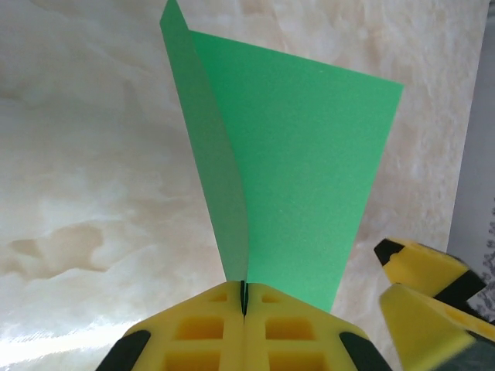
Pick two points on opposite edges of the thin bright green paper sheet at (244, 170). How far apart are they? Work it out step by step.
Physical size ≈ 7.4 cm
Opposite edges: (219, 246), (283, 53)
Apparent size = √((283 − 219)² + (246 − 53)²) = 203 px
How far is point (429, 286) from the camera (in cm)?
22.9
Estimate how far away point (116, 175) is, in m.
0.17
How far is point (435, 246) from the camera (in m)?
0.49
